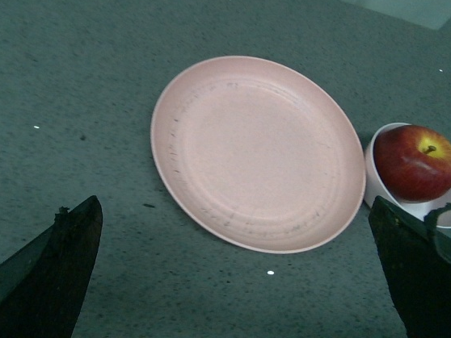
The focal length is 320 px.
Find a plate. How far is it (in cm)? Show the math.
Location: (256, 153)
Edges: (165, 87), (350, 222)
Size in the image = √((350 − 165)² + (222 − 87)²) = 229 px
Real size ≈ 22.3 cm
Distance = focal length × real size ÷ size in the image = 320 × 22.3 ÷ 229 = 31.2 cm
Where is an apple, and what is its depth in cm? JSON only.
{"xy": [415, 162], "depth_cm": 30.5}
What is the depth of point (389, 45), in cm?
52.0
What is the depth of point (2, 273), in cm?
6.7
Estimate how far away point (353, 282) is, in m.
0.30
